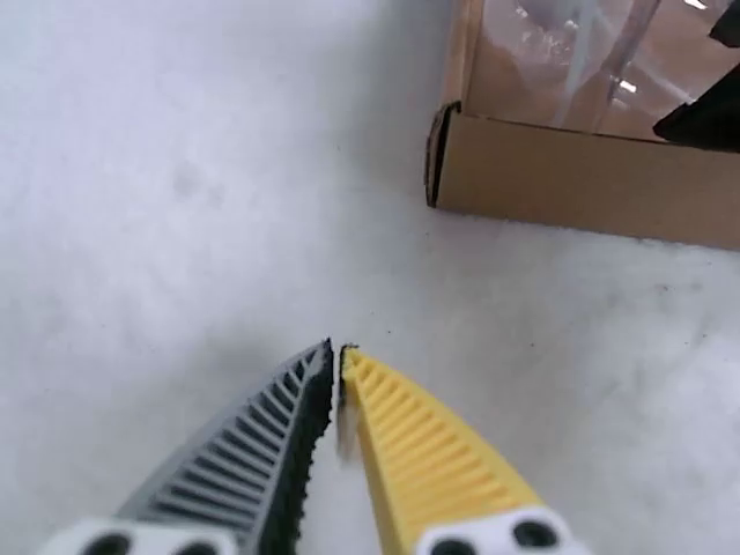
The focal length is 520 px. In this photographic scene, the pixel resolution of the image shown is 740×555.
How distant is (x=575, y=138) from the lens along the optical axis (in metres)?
0.144

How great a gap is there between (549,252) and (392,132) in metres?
0.079

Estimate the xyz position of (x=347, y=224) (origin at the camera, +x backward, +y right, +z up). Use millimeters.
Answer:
(-192, -9, 20)

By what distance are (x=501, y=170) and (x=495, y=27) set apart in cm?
10.2

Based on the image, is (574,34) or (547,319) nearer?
(547,319)

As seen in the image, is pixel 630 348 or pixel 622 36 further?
pixel 622 36

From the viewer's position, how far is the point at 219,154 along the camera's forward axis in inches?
8.22

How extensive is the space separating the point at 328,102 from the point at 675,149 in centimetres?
13.3

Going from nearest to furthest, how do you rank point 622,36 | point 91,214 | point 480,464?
point 480,464 → point 91,214 → point 622,36

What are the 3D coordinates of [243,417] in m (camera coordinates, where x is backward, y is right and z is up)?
(-0.098, -0.024, -0.026)

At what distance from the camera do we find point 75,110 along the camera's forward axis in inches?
8.74

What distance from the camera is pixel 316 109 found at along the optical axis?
8.61 inches

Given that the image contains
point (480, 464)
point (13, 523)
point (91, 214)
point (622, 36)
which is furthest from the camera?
point (622, 36)

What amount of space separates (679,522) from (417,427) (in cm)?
9.4

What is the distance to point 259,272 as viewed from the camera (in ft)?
0.601

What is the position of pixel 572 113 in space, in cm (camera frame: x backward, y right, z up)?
(-20.7, 8.0, 6.5)

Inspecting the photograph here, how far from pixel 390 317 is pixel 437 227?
4.0 centimetres

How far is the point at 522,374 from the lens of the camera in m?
0.164

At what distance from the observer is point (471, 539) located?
0.075 meters

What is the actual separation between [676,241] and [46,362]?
0.216m

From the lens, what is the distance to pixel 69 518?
0.148 m

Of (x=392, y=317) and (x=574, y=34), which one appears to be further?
(x=574, y=34)

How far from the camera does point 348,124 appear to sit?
0.215m
